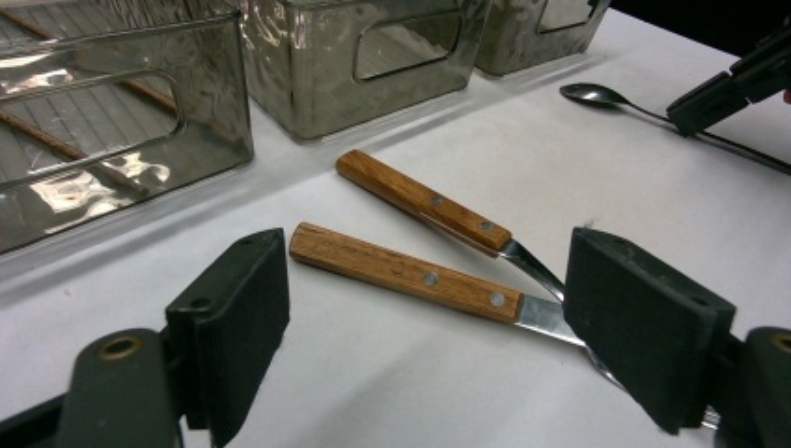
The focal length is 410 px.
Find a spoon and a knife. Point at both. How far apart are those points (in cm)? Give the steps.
Spoon: pixel (588, 94), depth ≈ 31.5 cm
Knife: pixel (430, 206), depth ≈ 18.9 cm
Difference across the image ≈ 16.4 cm
Depth difference = 31.5 − 18.9 = 12.6 cm
Straight-line distance = √(difference across the image² + depth difference²) = √(16.4² + 12.6²) = 20.7 cm
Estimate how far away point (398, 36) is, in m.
0.35
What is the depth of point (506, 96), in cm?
31.0
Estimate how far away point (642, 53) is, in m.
0.42
